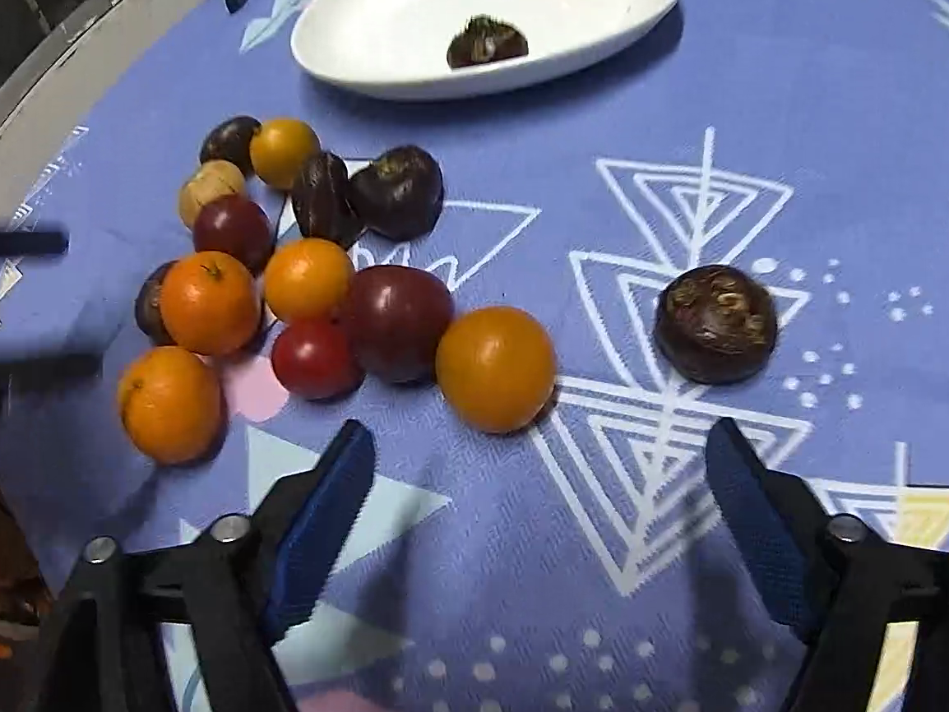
Find the true width of the small orange fruit at pixel column 495, row 364.
Answer: 3.5 centimeters or so.
How far into the scene is the dark chestnut-like fruit at pixel column 714, row 327, counting from the camera?
Answer: About 14.8 centimeters from the camera.
The small orange fruit at pixel column 495, row 364 vs the white plate, which is nearer the lens?
Answer: The nearer one is the small orange fruit.
